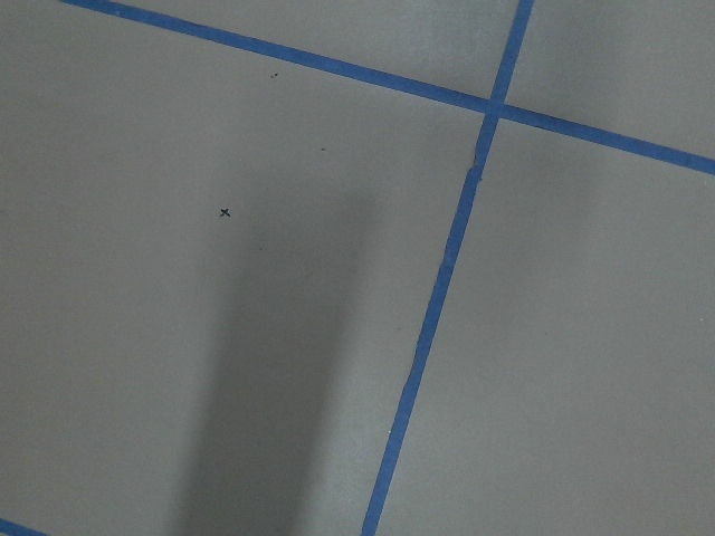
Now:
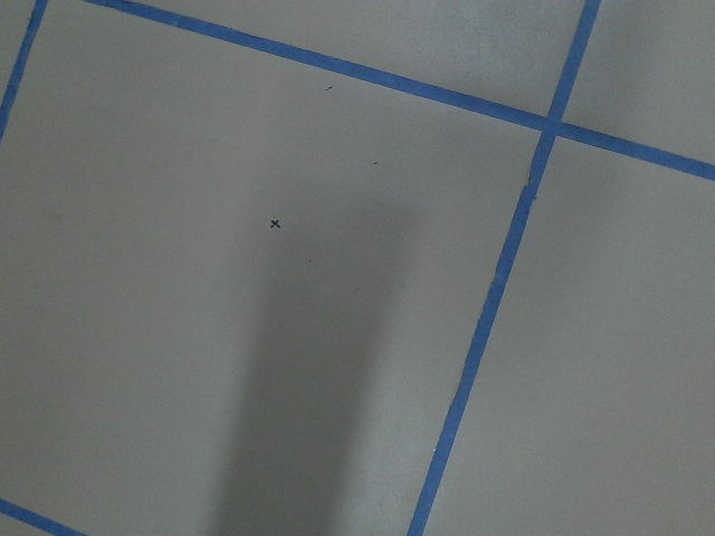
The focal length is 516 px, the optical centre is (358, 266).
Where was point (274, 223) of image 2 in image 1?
[223, 212]
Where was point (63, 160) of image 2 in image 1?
[7, 154]
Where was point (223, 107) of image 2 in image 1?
[169, 97]
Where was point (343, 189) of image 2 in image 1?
[292, 176]
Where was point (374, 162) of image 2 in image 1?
[322, 148]
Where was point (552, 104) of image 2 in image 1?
[494, 86]
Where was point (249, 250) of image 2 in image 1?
[200, 240]
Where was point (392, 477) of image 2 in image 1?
[349, 460]
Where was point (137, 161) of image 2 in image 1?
[83, 153]
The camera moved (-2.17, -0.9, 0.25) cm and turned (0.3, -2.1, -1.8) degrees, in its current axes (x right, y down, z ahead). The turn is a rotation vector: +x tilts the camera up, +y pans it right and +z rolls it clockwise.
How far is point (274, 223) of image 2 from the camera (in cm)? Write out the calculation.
Match in image 1: (223, 212)
Lens distortion: small
With the camera's turn undone = (223, 212) rotated by (-0.3, 2.1, 1.8) degrees = (245, 211)
Disparity in x = 245 - 274 = -29 px
Pixels from centre = 245 - 358 = -113 px
Depth = (focal length * move right - pixels from centre * move ahead) / disparity = (516 * (-2.17) - (-113) * 0.25) / (-29) = (-1119.72 - (-28.25)) / (-29) = -1091.47 / (-29) = 37.6 cm
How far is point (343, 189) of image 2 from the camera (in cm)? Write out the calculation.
Match in image 1: (292, 176)
Lens distortion: small
With the camera's turn undone = (292, 176) rotated by (-0.3, 2.1, 1.8) degrees = (314, 177)
Disparity in x = 314 - 343 = -29 px
Pixels from centre = 314 - 358 = -44 px
Depth = (focal length * move right - pixels from centre * move ahead) / disparity = (516 * (-2.17) - (-44) * 0.25) / (-29) = (-1119.72 - (-11)) / (-29) = -1108.72 / (-29) = 38.2 cm
